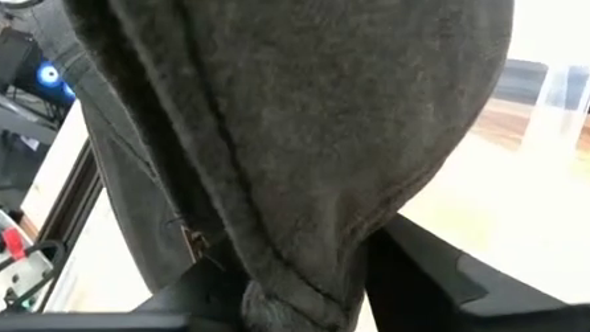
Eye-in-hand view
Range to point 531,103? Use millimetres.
265 millimetres
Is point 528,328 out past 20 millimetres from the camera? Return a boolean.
true
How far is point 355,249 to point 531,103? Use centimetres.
23.3 centimetres
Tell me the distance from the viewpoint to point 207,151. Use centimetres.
6.4 centimetres
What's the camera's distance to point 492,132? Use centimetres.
27.3 centimetres
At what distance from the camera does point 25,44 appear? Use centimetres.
171.0 centimetres
